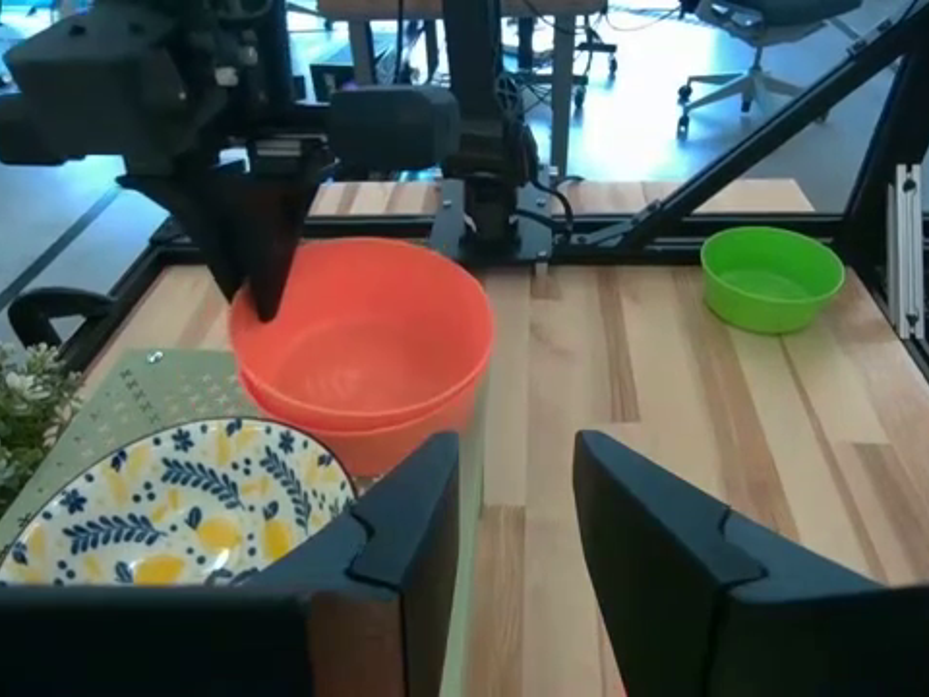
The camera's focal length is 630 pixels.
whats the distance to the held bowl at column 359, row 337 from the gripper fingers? approximately 22.4 cm
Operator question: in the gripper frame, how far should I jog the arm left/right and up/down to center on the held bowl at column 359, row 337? 6.4 cm left; 4.6 cm down
